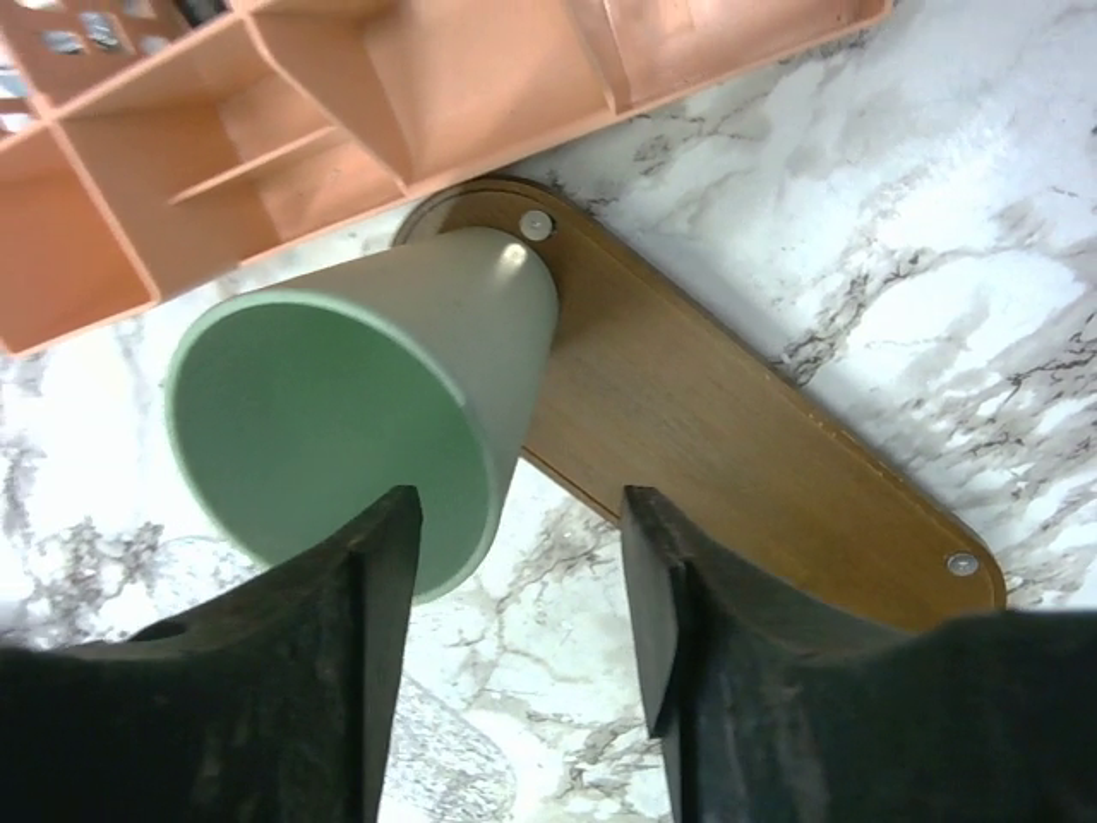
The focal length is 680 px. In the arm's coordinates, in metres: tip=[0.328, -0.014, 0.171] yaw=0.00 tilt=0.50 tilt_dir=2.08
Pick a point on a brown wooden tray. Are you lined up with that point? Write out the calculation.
Brown wooden tray: pixel (657, 398)
Spot straight below the gripper: (613, 321)
Gap right in the picture ≈ 0.020 m
Gap up in the picture ≈ -0.031 m
Picture right, in the arm's axes = (cos(yaw), sin(yaw)) = (cos(0.00), sin(0.00)) = (1.000, 0.000)
Picture up, in the arm's axes = (-sin(yaw), cos(yaw)) = (0.000, 1.000)
Move = gap right * picture right + gap up * picture up = 0.020 * (1.000, 0.000) + (-0.031) * (0.000, 1.000) = (0.020, -0.031) m
Goal = tip + move = (0.328, -0.014) + (0.020, -0.031) = (0.348, -0.045) m
Length of the move = sqrt(0.020^2 + (-0.031)^2) = 0.037 m
Lined up (within 0.02 m)? 0.037 >= 0.02, so no
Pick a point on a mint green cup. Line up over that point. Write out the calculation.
Mint green cup: pixel (340, 384)
Spot straight below the gripper: (613, 321)
Gap right in the picture ≈ -0.078 m
Gap up in the picture ≈ -0.006 m
Picture right, in the arm's axes = (cos(yaw), sin(yaw)) = (cos(0.00), sin(0.00)) = (1.000, 0.000)
Picture up, in the arm's axes = (-sin(yaw), cos(yaw)) = (0.000, 1.000)
Move = gap right * picture right + gap up * picture up = -0.078 * (1.000, 0.000) + (-0.006) * (0.000, 1.000) = (-0.078, -0.006) m
Goal = tip + move = (0.328, -0.014) + (-0.078, -0.006) = (0.250, -0.020) m
Length of the move = sqrt((-0.078)^2 + (-0.006)^2) = 0.078 m
Lined up before moving (within 0.02 m)? 0.078 >= 0.02, so no
